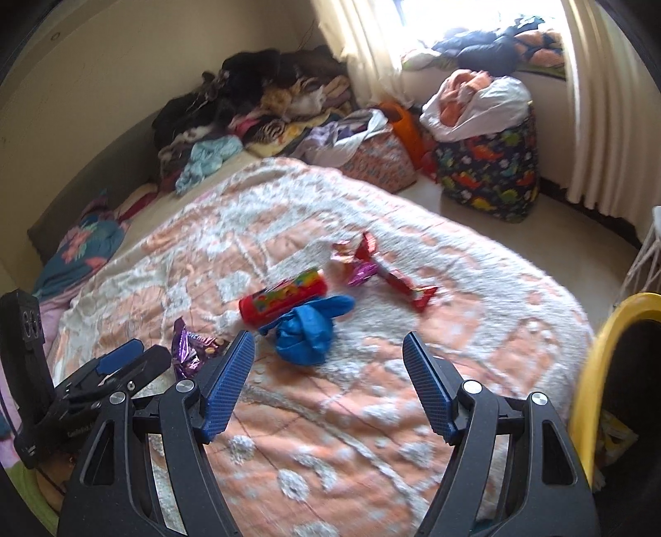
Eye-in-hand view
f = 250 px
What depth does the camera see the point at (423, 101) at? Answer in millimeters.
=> Around 1262 millimeters.
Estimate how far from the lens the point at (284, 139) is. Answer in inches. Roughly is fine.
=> Roughly 56 inches from the viewpoint.
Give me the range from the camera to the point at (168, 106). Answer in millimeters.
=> Approximately 1208 millimeters.
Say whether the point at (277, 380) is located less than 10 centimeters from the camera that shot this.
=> no
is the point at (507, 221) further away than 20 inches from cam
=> yes
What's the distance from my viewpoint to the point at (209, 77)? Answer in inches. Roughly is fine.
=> The camera is 57 inches from the point at (209, 77).
